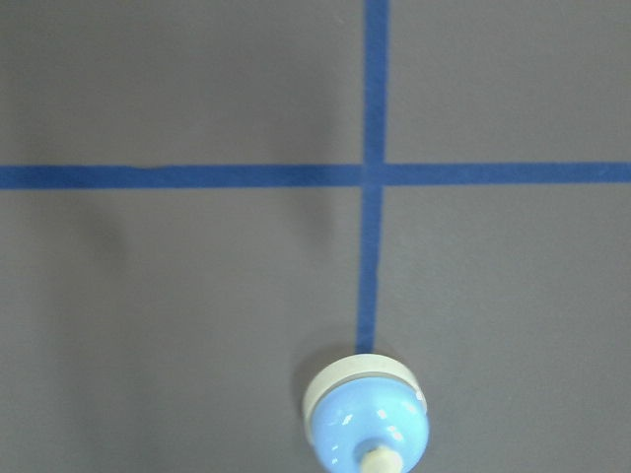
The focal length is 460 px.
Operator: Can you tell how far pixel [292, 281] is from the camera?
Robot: 21.7 cm
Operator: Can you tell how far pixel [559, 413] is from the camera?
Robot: 26.3 cm
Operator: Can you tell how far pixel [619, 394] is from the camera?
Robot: 26.3 cm
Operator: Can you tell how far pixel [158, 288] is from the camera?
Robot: 20.9 cm
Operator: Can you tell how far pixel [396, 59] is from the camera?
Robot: 18.2 cm
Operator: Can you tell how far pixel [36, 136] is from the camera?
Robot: 17.9 cm
